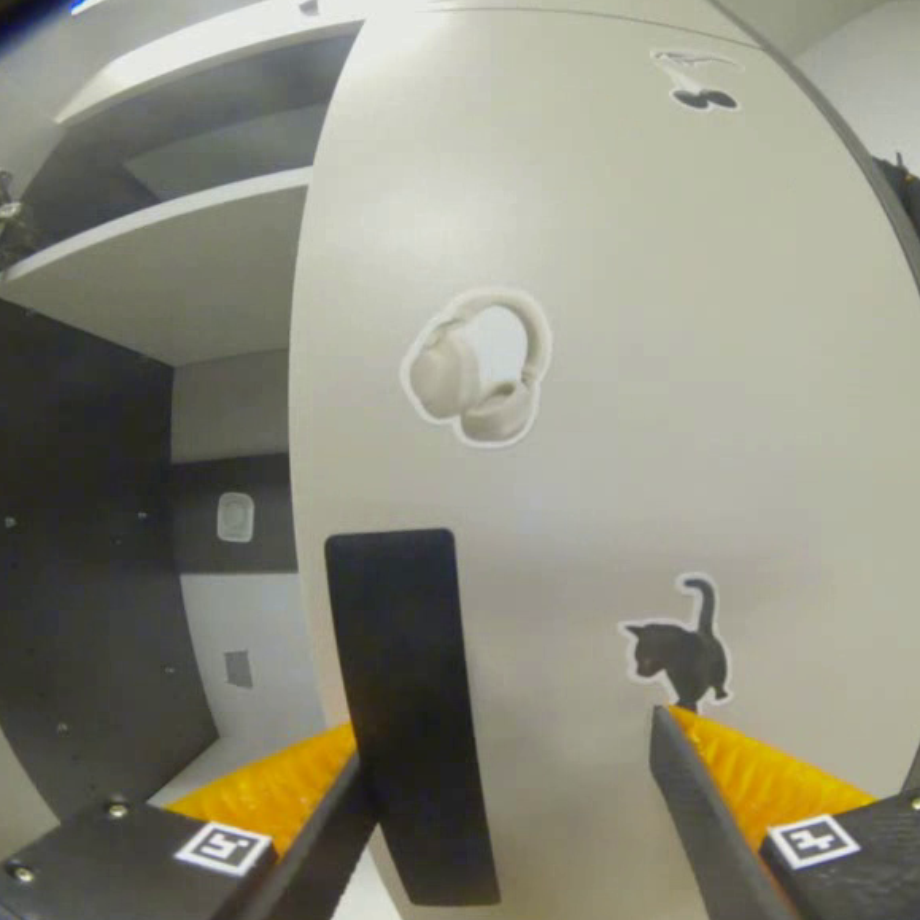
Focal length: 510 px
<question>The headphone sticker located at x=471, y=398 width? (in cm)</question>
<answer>3.7 centimetres.</answer>
